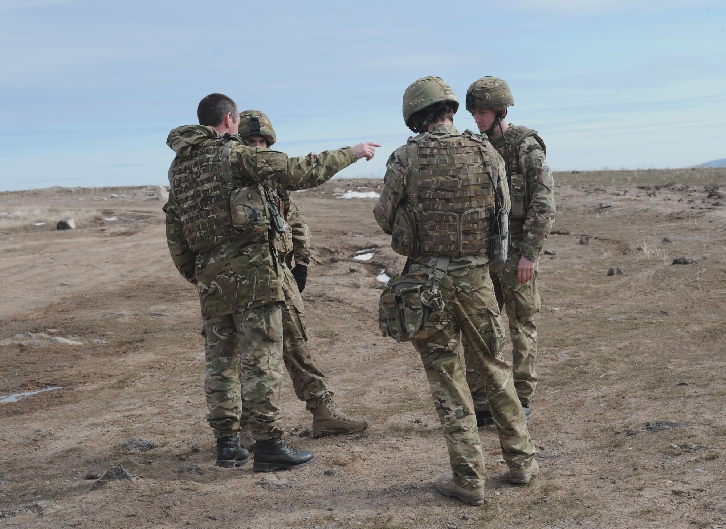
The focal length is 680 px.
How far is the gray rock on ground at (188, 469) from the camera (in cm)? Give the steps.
Opposite edges: (175, 470), (203, 471)
True size ≈ 18.4 cm
Size in pixels = sqrt((203 - 175)^2 + (471 - 470)^2) = 28 px
Distance from the camera = focal length * true size / size in pixels = 680 * 18.4 / 28 = 446.9 cm
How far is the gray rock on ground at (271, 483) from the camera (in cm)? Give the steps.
Opposite edges: (259, 479), (289, 487)
True size ≈ 18.9 cm
Size in pixels = sqrt((289 - 259)^2 + (487 - 479)^2) = 31 px
Distance from the camera = focal length * true size / size in pixels = 680 * 18.9 / 31 = 414.6 cm
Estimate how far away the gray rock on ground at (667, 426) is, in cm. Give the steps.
Opposite edges: (645, 426), (690, 424)
True size ≈ 31.1 cm
Size in pixels = sqrt((690 - 645)^2 + (426 - 424)^2) = 45 px
Distance from the camera = focal length * true size / size in pixels = 680 * 31.1 / 45 = 470.0 cm
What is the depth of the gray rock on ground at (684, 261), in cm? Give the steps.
Opposite edges: (672, 262), (696, 261)
True size ≈ 38.1 cm
Size in pixels = sqrt((696 - 672)^2 + (262 - 261)^2) = 24 px
Distance from the camera = focal length * true size / size in pixels = 680 * 38.1 / 24 = 1079.5 cm
